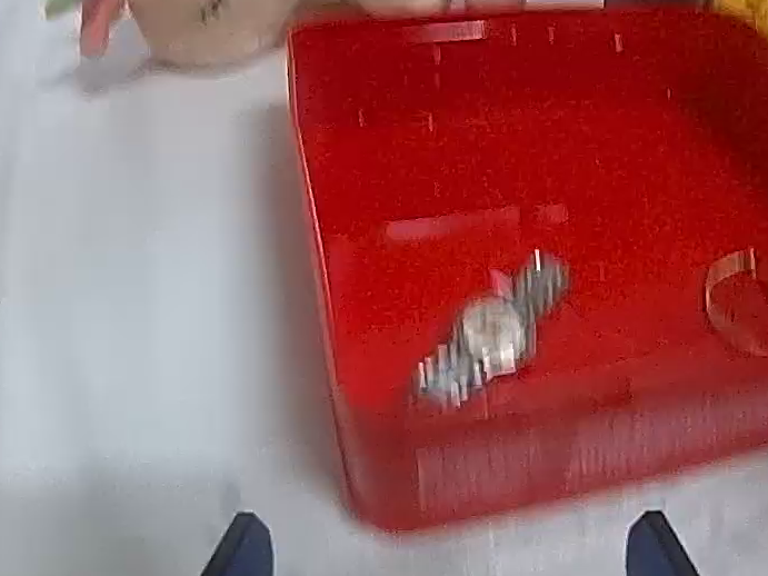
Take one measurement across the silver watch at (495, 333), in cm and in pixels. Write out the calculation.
Actual size ~ 3.2 cm
Edges: (462, 308), (529, 360)
Size in pixels = sqrt((529 - 462)**2 + (360 - 308)**2) = 85 px
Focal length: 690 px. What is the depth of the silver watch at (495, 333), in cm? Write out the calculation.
Depth = focal length * actual size / size in pixels = 690 * 3.2 / 85 = 26.0 cm
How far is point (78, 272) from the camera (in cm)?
27.4
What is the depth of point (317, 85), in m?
0.315
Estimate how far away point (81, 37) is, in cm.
33.3
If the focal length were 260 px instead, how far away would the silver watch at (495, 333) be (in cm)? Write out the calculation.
Depth = focal length * actual size / size in pixels = 260 * 3.2 / 85 = 9.8 cm
